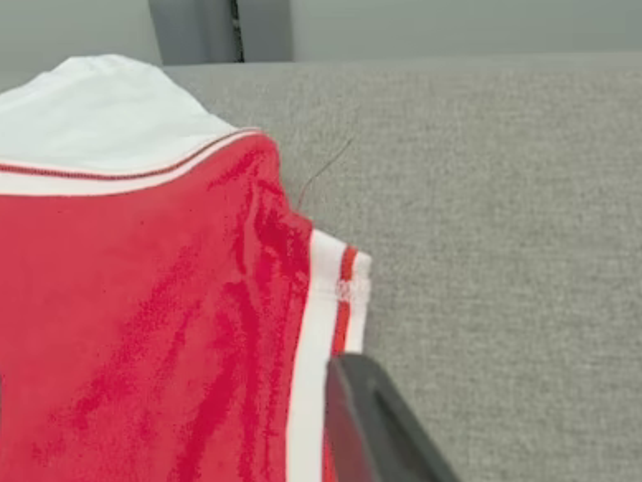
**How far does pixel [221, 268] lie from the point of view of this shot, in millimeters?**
That's 231 millimeters.

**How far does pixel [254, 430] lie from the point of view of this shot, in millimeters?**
That's 200 millimeters.

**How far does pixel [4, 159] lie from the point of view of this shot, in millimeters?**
That's 275 millimeters.

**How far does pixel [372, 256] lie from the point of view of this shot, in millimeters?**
That's 249 millimeters.

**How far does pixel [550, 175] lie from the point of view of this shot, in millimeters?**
That's 274 millimeters.

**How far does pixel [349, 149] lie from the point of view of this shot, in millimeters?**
That's 288 millimeters.

